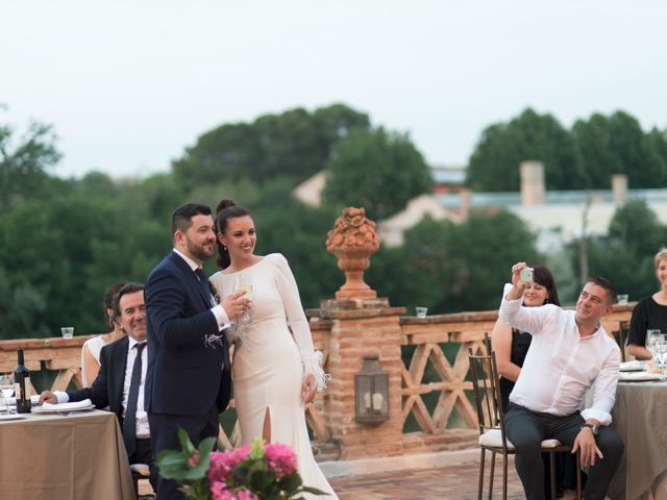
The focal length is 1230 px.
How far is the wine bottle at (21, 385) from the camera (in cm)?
528.1
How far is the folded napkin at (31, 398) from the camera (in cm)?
548.6
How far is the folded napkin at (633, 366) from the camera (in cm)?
639.5
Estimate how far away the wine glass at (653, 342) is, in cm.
615.8
